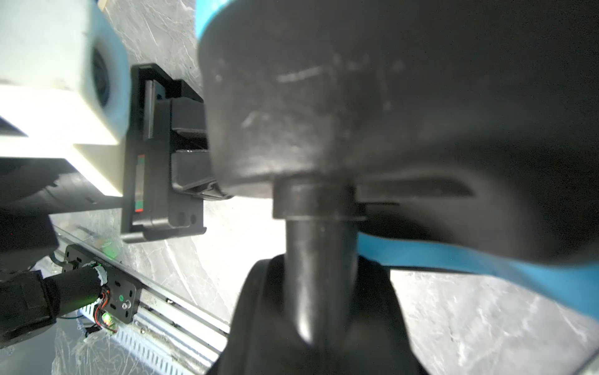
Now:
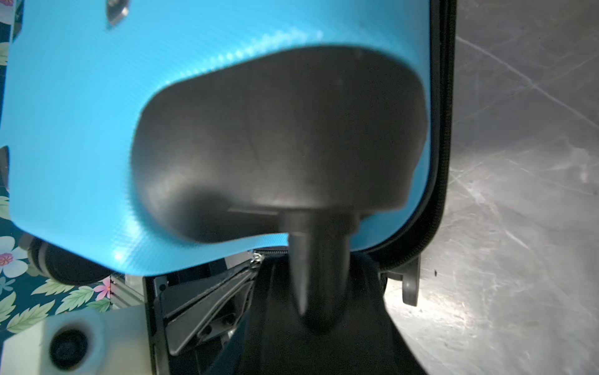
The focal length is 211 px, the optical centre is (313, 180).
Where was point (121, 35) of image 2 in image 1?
out of view
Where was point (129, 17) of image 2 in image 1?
out of view
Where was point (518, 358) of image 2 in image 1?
[447, 303]
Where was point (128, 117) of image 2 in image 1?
out of view
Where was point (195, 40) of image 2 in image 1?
out of view
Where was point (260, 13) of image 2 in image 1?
out of view
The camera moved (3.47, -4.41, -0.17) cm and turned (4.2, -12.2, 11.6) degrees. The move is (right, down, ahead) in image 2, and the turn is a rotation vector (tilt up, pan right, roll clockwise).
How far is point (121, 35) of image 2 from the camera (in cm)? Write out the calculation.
Same point in image 1: out of view, so can't triangulate
Depth ≈ 5.3 cm
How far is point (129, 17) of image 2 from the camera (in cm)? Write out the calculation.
Same point in image 1: out of view, so can't triangulate
Depth ≈ 5.2 cm
